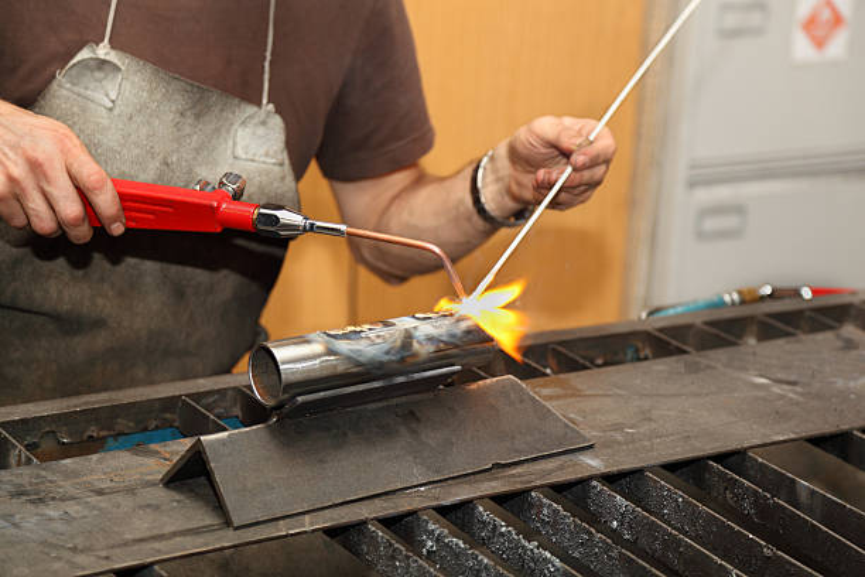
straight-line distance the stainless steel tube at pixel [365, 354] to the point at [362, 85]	0.52 m
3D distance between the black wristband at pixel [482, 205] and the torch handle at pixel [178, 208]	0.39 m
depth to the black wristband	1.52 m
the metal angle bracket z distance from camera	1.09 m
